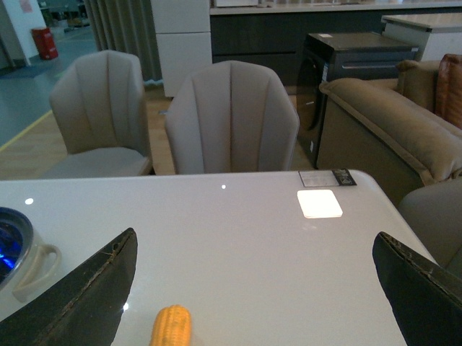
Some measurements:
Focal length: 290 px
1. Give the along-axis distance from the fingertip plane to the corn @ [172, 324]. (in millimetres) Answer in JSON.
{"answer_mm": 143}
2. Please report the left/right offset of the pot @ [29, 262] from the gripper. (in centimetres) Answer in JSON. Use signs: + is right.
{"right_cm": -26.9}
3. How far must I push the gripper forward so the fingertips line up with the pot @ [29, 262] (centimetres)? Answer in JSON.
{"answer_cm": 18.6}
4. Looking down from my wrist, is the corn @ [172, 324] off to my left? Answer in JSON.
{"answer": true}
